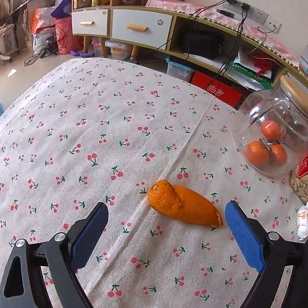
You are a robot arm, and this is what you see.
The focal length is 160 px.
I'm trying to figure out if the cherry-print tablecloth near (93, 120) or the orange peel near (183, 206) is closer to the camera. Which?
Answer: the orange peel
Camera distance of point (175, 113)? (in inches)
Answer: approx. 9.3 in
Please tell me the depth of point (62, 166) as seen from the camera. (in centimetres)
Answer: approx. 17.2 cm
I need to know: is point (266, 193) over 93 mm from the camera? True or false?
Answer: true
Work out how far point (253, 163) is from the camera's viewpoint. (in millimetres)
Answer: approx. 201 mm
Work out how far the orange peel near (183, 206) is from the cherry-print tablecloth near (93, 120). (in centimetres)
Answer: approx. 16.9 cm
